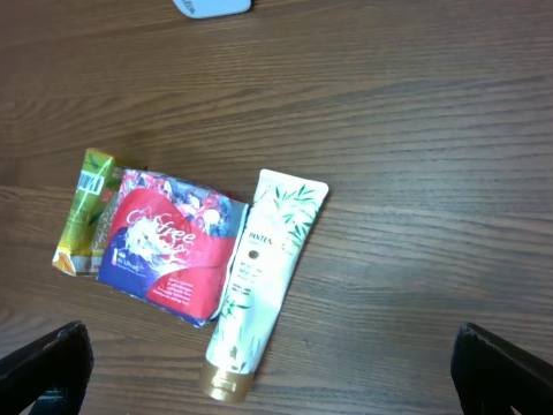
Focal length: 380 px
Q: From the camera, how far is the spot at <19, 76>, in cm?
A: 52.8 cm.
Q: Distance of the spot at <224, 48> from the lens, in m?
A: 0.423 m.
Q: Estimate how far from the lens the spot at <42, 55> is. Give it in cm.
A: 51.8 cm.
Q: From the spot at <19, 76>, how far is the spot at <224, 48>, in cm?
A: 33.0 cm.
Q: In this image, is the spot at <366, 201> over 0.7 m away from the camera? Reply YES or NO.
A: NO.
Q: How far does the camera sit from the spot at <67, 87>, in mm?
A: 494 mm.
